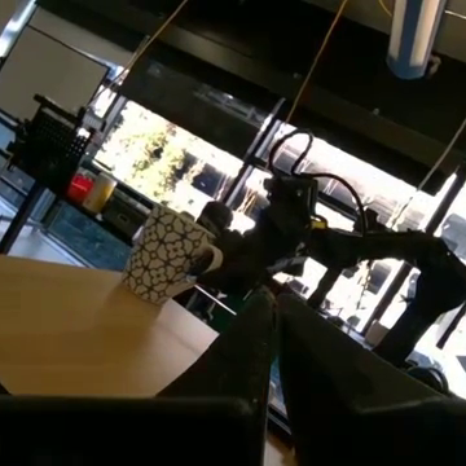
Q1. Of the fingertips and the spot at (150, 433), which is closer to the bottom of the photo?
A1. the spot at (150, 433)

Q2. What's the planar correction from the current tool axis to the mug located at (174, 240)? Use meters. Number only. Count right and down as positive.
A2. (-0.078, 0.113)

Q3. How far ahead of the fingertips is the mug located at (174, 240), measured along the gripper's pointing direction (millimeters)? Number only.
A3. 358

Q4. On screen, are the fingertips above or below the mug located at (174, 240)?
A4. below

